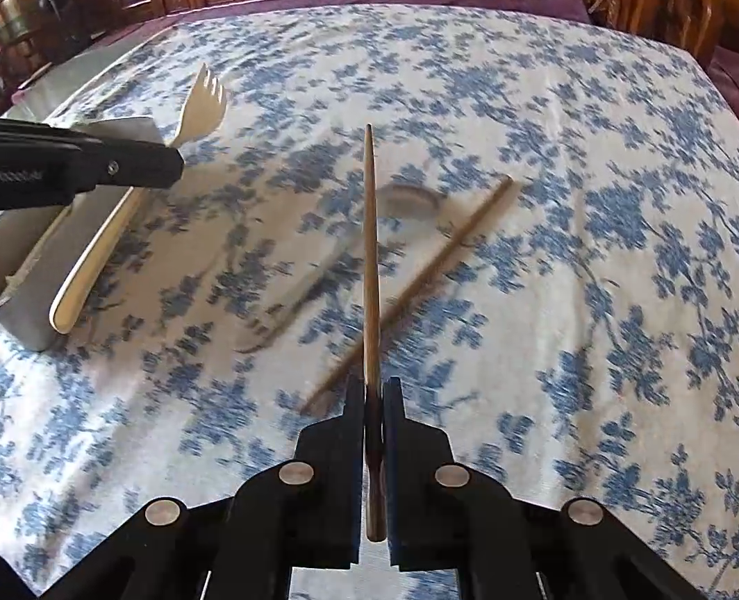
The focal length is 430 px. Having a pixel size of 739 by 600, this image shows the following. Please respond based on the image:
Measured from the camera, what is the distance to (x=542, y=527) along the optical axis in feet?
0.230

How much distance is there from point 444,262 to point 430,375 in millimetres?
73

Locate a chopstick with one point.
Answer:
(370, 248)

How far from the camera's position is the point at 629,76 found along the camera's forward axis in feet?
1.252

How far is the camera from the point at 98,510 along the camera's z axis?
174 millimetres

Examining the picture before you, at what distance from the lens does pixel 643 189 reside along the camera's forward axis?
0.268m

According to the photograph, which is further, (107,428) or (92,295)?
(92,295)

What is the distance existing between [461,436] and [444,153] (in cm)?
21.4

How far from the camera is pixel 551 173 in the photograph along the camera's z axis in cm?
28.6

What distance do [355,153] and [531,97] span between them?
0.186m

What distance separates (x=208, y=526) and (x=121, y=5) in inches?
83.36

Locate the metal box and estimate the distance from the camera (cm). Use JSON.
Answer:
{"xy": [4, 269], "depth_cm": 27.6}

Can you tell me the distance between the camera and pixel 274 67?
0.452 m

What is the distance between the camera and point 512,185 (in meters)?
0.281

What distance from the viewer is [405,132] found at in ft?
1.086

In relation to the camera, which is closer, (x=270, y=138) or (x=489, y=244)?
(x=489, y=244)

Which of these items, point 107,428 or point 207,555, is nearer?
point 207,555

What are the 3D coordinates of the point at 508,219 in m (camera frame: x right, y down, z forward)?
(0.090, -0.051, 0.262)

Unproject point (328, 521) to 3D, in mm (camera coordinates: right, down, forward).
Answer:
(-8, 41, 72)

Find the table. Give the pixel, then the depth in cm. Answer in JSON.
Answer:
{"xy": [619, 234], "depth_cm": 24.5}
